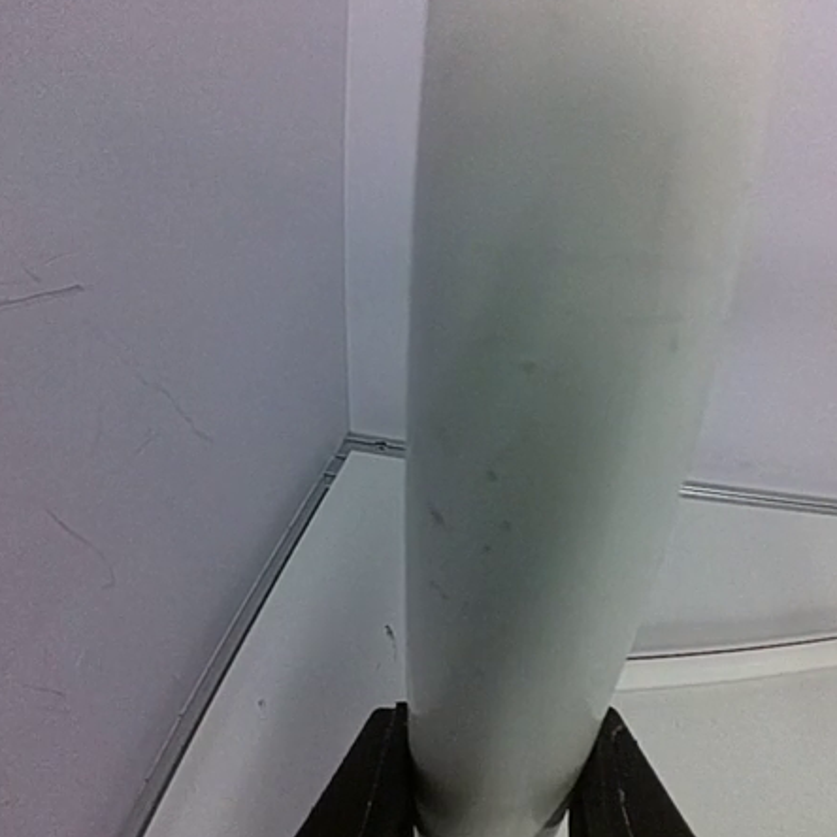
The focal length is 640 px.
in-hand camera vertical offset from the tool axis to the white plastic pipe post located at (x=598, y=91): up: 4 in
